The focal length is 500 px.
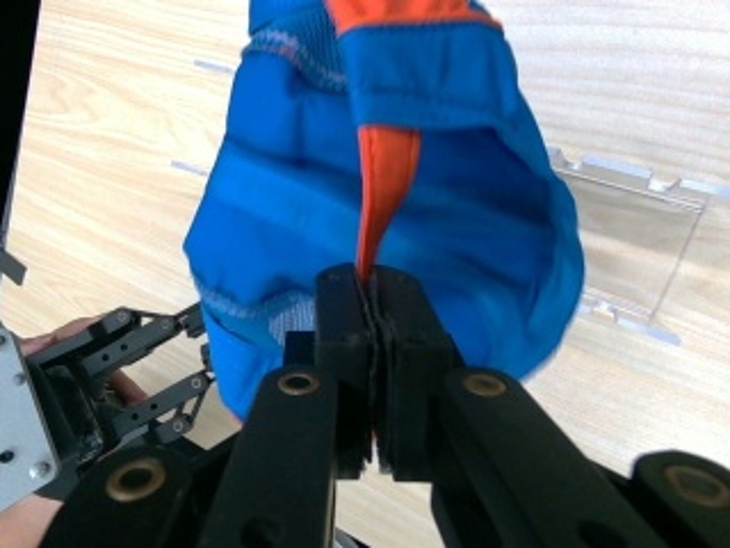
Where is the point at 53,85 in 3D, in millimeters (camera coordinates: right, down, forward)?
(-284, -172, 425)

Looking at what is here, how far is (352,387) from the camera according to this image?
0.08 m

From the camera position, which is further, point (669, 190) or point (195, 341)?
point (195, 341)

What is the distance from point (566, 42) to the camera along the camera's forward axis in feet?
0.94

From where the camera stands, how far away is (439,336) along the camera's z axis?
7.9cm

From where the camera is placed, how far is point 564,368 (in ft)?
0.99

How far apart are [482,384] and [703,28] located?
0.936ft

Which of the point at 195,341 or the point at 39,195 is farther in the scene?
the point at 39,195

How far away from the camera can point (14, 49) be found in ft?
3.86

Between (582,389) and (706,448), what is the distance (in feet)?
0.21

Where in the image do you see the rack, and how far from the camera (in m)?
[646,240], 0.282 m

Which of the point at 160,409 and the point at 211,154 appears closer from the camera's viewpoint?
the point at 160,409

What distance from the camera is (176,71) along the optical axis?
378 millimetres

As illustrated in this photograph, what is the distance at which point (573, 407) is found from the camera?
11.90 inches

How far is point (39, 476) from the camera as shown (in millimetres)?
184

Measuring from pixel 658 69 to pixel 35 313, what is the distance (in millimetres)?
532

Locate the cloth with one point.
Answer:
[315, 218]

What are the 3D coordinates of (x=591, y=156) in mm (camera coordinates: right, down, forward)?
(123, -64, 282)

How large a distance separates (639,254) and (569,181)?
0.05 m
